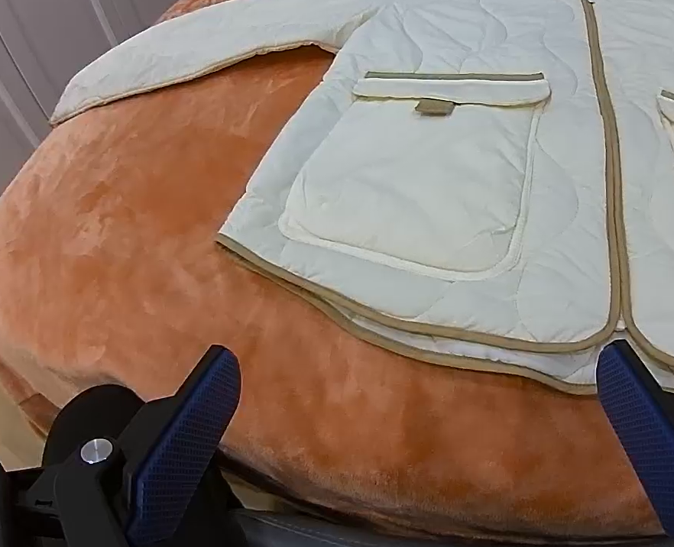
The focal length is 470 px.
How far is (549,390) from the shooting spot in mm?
232

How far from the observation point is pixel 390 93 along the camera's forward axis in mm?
359

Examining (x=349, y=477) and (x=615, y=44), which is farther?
(x=615, y=44)

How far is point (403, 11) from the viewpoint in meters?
0.436

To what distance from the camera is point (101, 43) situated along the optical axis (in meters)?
1.141

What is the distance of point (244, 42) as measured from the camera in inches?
18.45

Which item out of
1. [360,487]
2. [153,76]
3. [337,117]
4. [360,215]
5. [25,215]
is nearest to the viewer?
[360,487]

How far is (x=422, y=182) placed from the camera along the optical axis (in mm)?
296

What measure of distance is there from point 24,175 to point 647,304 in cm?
60.6

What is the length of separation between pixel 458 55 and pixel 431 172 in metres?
0.161

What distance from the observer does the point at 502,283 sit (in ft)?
0.805

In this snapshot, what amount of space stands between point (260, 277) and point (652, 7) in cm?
50.8

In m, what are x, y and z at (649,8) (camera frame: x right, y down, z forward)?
(0.344, -0.296, 0.383)

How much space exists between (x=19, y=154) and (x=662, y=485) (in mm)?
1305

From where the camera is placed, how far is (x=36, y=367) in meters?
0.334

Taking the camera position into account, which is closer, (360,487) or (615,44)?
(360,487)

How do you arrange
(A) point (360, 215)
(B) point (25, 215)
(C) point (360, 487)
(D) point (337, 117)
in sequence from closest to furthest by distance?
(C) point (360, 487) → (A) point (360, 215) → (D) point (337, 117) → (B) point (25, 215)

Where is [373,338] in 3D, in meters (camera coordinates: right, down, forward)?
(0.020, 0.037, 0.268)

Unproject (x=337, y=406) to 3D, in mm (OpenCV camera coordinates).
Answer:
(-1, 75, 259)

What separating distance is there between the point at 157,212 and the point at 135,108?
189 mm

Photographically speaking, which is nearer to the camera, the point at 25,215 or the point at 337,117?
the point at 337,117

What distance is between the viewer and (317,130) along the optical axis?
352 mm

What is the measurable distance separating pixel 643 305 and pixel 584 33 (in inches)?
12.47
